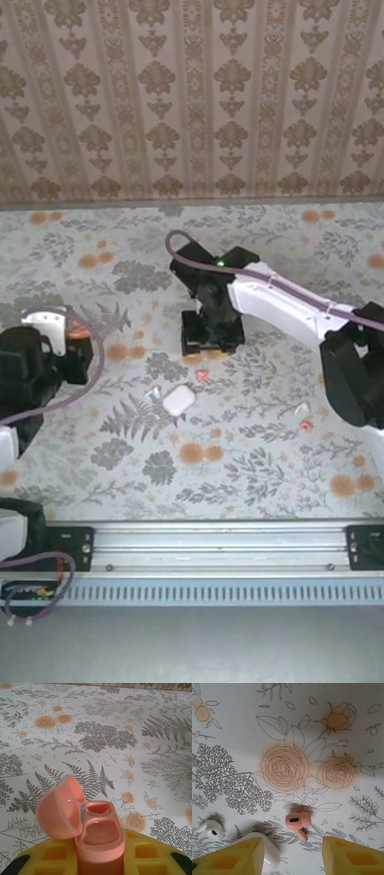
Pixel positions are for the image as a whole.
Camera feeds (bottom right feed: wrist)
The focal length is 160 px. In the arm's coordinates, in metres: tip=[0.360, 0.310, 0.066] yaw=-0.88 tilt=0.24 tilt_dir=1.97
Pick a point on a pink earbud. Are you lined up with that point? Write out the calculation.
Pink earbud: pixel (298, 821)
Spot straight below the gripper: (305, 802)
Error right in the picture: about -0.004 m
Error up in the picture: about -0.013 m
Picture right, in the arm's axes = (cos(yaw), sin(yaw)) = (cos(-0.88), sin(-0.88)) = (0.637, -0.771)
Picture up, in the arm's axes = (-sin(yaw), cos(yaw)) = (0.771, 0.637)
Move = error right * picture right + error up * picture up = -0.004 * (0.637, -0.771) + (-0.013) * (0.771, 0.637) = (-0.013, -0.005) m
New position = tip + move = (0.360, 0.310) + (-0.013, -0.005) = (0.347, 0.305) m
Distance to move = sqrt((-0.013)^2 + (-0.005)^2) = 0.014 m
Lined up (within 0.02 m)? 0.014 < 0.02, so yes
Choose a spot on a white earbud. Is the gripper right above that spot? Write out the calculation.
White earbud: pixel (210, 828)
Spot straight below the gripper: (305, 802)
Error right in the picture: about -0.091 m
Error up in the picture: about -0.031 m
Picture right, in the arm's axes = (cos(yaw), sin(yaw)) = (cos(-0.88), sin(-0.88)) = (0.637, -0.771)
Picture up, in the arm's axes = (-sin(yaw), cos(yaw)) = (0.771, 0.637)
Move = error right * picture right + error up * picture up = -0.091 * (0.637, -0.771) + (-0.031) * (0.771, 0.637) = (-0.082, 0.050) m
New position = tip + move = (0.360, 0.310) + (-0.082, 0.050) = (0.278, 0.360) m
Distance to move = sqrt((-0.082)^2 + 0.050^2) = 0.096 m
Lined up (within 0.02 m)? 0.096 >= 0.02, so no
